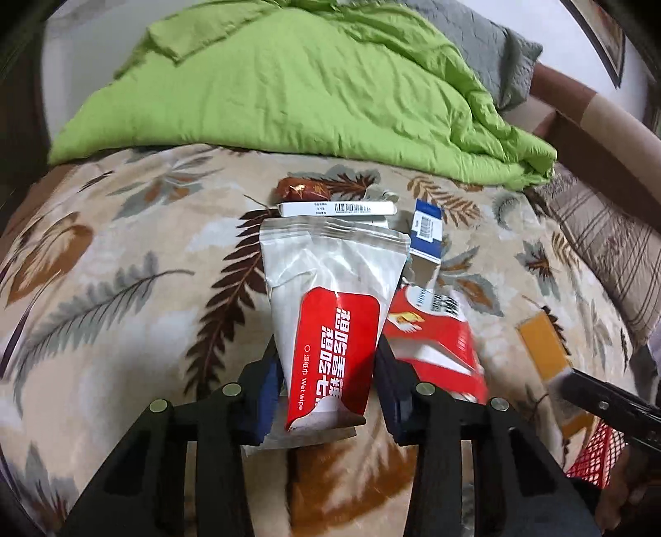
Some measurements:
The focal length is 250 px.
Report the depth value at the brown wrapper at pixel 300,190. [cm]
Answer: 26.9
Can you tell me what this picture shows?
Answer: A black two-fingered gripper is at a white and red packet among other small packages on a leaf-patterned bed, with a bright green cover bunched up behind them.
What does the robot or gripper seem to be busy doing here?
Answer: It seems to be picking up one of the small packaged items lying on a bed.
What's the distance to the green duvet at pixel 310,95 from the camera position? [cm]
Answer: 37.5
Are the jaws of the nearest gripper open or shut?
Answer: Partly open, around a packet.
